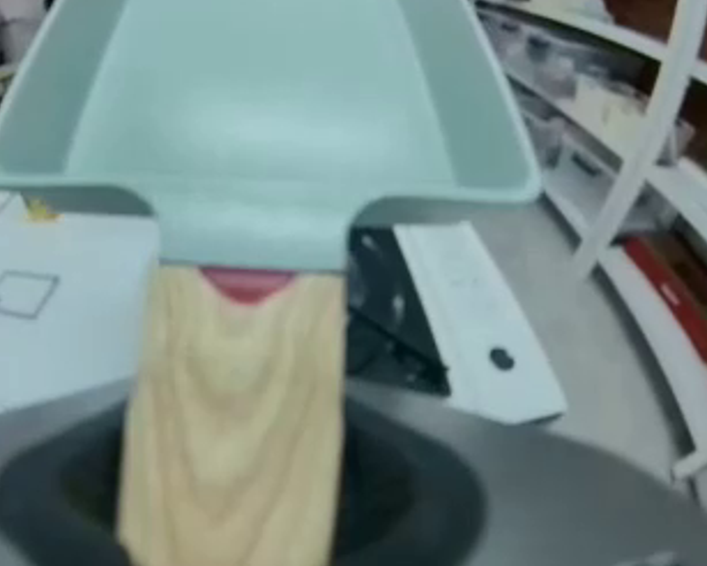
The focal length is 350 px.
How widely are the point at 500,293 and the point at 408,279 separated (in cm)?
8.2

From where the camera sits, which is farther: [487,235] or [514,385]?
[487,235]

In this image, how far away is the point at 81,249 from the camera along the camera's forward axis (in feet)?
1.221

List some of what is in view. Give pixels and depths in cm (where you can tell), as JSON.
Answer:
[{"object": "pan", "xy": [265, 65]}, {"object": "handle", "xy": [226, 419]}, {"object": "stove", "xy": [408, 309], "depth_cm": 28.9}]

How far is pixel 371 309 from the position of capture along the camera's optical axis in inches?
11.26

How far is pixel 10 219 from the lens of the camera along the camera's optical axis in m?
0.372

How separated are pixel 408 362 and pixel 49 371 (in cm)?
33.6

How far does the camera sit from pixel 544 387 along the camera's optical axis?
25.9cm

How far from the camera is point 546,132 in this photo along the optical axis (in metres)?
1.755

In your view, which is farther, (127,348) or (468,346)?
(127,348)

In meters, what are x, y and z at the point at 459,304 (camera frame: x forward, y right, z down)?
(0.299, 0.087, 0.019)

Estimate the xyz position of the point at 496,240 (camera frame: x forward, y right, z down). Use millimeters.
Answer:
(1793, 725, -193)

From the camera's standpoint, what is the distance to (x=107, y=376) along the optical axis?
0.283m

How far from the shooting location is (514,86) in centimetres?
214.0

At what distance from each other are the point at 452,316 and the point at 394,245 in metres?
0.088

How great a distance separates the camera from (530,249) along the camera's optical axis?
1.779 metres

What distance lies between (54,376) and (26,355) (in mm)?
48
